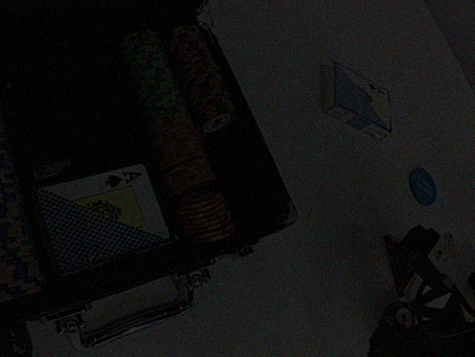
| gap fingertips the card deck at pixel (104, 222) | 19.2 centimetres |
